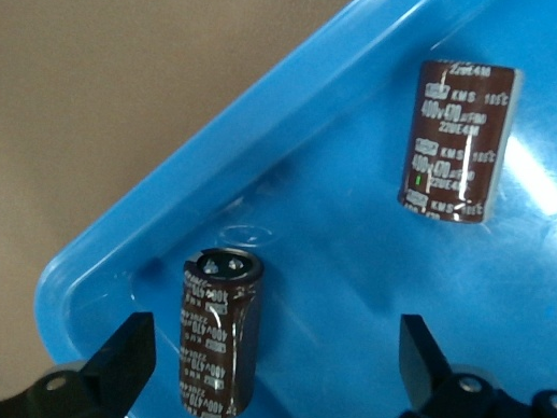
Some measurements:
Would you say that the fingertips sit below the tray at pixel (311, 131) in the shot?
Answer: yes
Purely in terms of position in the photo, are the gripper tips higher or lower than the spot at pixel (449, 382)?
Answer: higher
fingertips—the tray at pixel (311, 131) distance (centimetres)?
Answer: 8.1
